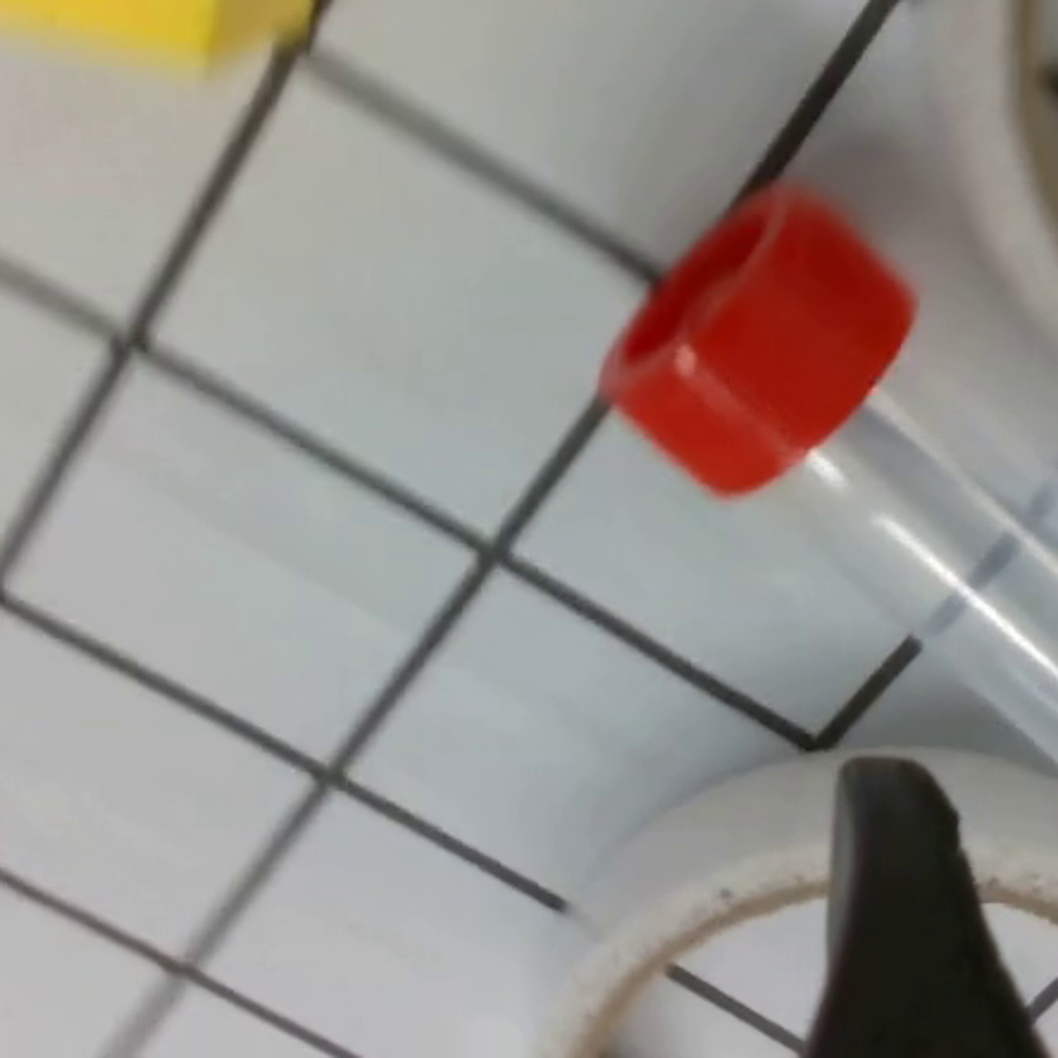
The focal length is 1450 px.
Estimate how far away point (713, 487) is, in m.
0.14
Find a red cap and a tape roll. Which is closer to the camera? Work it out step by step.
Red cap: pixel (770, 332), depth ≈ 13.5 cm
Tape roll: pixel (739, 854), depth ≈ 16.2 cm
Compare the depths: 13.5 < 16.2
Closer to the camera: red cap
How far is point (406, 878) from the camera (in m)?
0.18
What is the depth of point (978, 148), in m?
0.13
